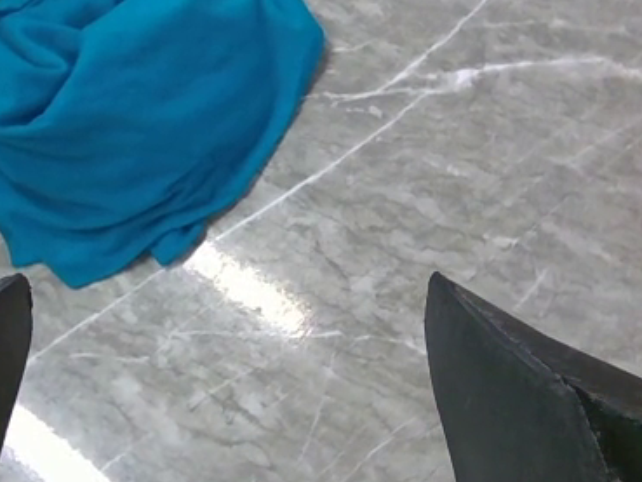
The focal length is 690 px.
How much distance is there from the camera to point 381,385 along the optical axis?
0.357 metres

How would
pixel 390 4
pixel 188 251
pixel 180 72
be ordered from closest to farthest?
pixel 180 72, pixel 188 251, pixel 390 4

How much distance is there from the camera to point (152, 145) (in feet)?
1.162

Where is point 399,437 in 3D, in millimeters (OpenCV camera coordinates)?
(38, 97, 348)

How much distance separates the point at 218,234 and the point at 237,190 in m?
0.027

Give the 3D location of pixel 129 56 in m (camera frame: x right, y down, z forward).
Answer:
(-0.098, -0.095, 0.341)

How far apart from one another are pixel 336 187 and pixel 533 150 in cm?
11.1

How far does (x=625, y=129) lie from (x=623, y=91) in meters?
0.025

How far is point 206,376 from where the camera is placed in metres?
0.366

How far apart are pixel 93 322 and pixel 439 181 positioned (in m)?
0.211

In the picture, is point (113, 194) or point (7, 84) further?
point (113, 194)

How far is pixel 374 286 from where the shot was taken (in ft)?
1.229

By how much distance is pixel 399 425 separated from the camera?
350mm

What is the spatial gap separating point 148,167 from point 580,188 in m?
0.232

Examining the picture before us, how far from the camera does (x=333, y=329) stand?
1.209ft

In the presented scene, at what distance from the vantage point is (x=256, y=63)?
392 millimetres

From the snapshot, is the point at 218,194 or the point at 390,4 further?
the point at 390,4

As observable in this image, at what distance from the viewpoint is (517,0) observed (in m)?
0.426

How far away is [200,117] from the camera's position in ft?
1.208

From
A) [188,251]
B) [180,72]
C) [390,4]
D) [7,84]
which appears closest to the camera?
[7,84]

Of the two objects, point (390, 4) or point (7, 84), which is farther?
point (390, 4)

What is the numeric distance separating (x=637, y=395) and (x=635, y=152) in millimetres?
332

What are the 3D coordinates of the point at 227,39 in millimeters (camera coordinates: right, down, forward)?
(-53, -114, 378)
